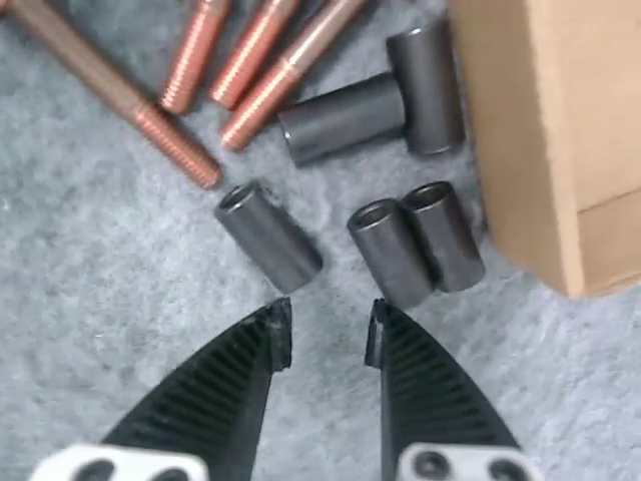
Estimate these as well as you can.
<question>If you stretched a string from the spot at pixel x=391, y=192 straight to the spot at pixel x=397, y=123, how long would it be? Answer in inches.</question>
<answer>Looks like 1.1 inches.</answer>
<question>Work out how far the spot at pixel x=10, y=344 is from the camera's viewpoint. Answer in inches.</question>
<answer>It's 5.4 inches away.</answer>
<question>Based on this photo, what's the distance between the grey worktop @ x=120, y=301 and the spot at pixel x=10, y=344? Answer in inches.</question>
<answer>Roughly 1.4 inches.</answer>
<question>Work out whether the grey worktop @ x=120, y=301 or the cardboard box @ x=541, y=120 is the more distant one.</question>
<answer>The grey worktop is further away.</answer>
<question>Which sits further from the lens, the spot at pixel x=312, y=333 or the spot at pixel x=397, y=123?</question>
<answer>The spot at pixel x=312, y=333, by depth.</answer>
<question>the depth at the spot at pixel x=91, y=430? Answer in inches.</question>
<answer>Close to 5.9 inches.</answer>
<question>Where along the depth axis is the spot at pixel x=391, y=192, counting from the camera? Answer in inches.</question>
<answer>Its depth is about 5.9 inches.</answer>
